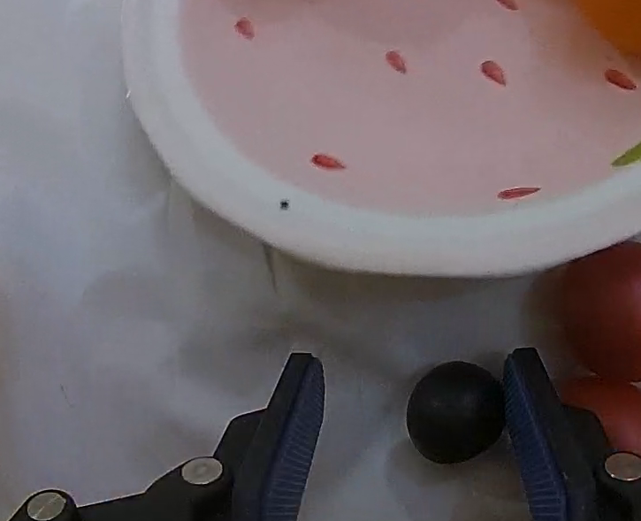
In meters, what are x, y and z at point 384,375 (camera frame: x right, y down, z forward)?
(0.015, 0.028, 0.131)

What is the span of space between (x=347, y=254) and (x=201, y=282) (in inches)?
2.19

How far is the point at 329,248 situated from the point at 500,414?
5.3 centimetres

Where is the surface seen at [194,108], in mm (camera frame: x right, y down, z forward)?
(-35, -40, 142)

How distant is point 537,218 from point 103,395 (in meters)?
0.133

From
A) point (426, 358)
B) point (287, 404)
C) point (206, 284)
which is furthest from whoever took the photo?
point (206, 284)

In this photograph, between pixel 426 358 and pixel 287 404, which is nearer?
pixel 287 404

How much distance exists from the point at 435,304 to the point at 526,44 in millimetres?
73

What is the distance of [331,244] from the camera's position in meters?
0.114

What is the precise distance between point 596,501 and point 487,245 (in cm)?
5.4

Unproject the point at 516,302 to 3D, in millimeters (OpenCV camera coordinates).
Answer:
(45, 10, 121)

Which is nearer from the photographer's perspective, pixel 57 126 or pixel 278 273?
pixel 278 273

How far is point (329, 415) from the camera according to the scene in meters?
0.134

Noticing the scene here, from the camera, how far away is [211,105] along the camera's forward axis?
0.145m

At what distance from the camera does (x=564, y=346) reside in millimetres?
115

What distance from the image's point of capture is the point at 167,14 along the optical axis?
0.499ft

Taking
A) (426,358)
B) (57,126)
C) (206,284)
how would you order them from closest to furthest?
1. (426,358)
2. (206,284)
3. (57,126)

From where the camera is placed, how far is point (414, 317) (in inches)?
5.11

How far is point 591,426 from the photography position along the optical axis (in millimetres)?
84

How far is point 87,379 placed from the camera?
15.8 centimetres

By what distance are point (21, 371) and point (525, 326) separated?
155mm

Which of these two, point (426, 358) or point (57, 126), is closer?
point (426, 358)

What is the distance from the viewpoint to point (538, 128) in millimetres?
124
